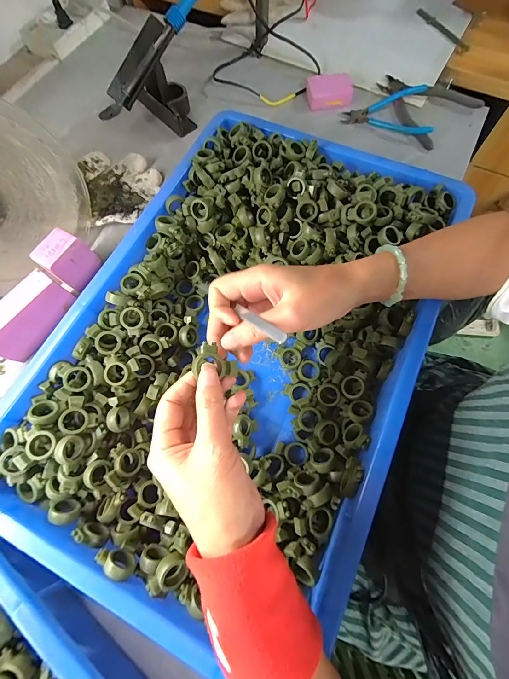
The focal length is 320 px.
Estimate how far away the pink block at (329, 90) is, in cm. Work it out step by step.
Edges: (306, 92), (353, 92)
Real size ≈ 8.6 cm
Size in pixels = 353 − 306 = 47 px
Distance from the camera = focal length × real size ÷ size in pixels = 320 × 8.6 ÷ 47 = 58.6 cm
